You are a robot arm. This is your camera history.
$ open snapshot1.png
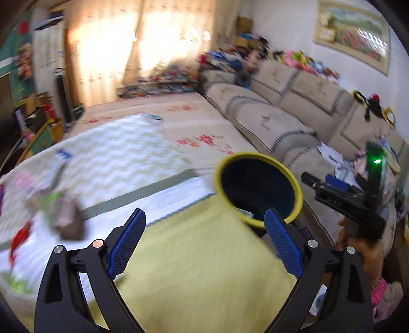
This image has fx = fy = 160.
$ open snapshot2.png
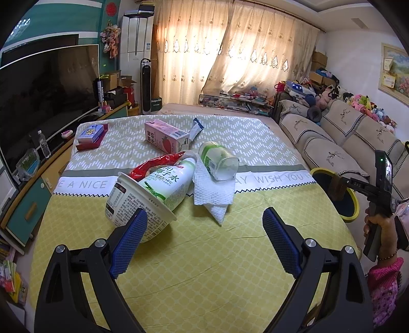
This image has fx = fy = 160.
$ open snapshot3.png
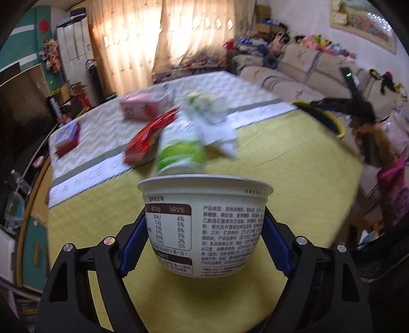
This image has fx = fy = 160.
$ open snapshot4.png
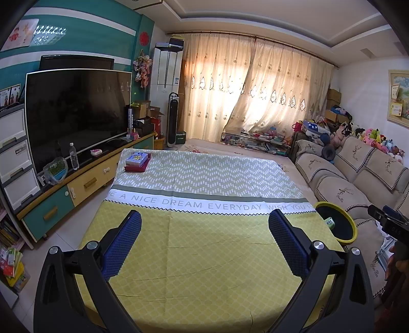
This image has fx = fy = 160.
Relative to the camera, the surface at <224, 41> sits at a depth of 7 ft.
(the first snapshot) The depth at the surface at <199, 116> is 6 ft.
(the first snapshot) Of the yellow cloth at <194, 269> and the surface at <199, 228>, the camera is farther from the surface at <199, 228>.
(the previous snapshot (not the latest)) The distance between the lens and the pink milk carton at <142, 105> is 1 ft.
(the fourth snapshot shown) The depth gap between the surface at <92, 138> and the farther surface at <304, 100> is 3 ft.
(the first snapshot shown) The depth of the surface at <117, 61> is 6 ft.
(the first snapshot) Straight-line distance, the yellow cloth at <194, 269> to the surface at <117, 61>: 10 ft.
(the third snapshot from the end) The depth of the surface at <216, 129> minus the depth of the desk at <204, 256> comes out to 1 ft.
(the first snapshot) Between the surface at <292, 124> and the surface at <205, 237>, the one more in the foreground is the surface at <205, 237>.
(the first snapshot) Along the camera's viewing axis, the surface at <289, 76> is 5 ft out.
